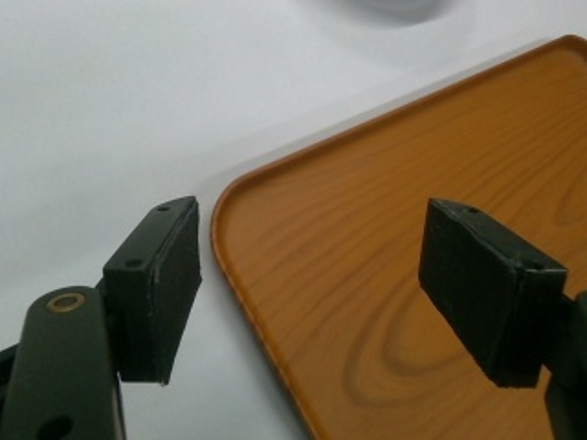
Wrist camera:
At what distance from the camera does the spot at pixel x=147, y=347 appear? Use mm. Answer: About 72 mm.
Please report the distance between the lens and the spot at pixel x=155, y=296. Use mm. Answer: 72 mm or so.
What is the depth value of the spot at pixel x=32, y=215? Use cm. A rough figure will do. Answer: Roughly 17 cm.
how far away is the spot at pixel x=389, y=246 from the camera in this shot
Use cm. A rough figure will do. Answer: It's 23 cm away.
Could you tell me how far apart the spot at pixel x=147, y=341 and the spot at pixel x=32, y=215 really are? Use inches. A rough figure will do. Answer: The distance is about 5 in.
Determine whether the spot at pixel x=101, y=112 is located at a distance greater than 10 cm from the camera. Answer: Yes.
